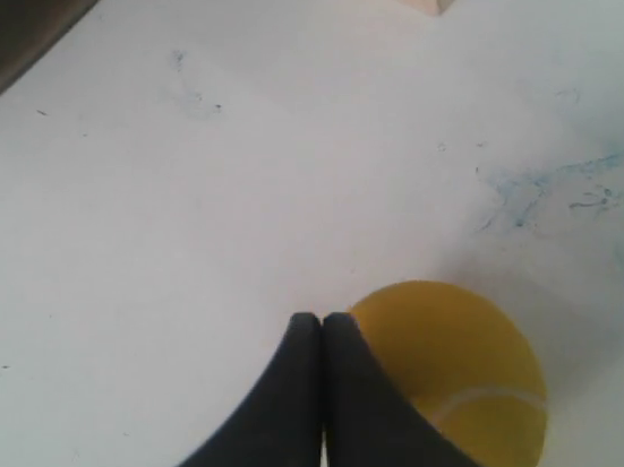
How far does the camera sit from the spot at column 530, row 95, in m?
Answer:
around 0.195 metres
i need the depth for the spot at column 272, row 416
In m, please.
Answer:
around 0.079 metres
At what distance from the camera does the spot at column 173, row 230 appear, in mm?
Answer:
around 217 millimetres
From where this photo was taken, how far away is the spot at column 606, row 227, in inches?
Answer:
around 6.9 inches
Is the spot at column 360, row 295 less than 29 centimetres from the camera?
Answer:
yep
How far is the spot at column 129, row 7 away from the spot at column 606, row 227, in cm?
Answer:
around 22.4 centimetres
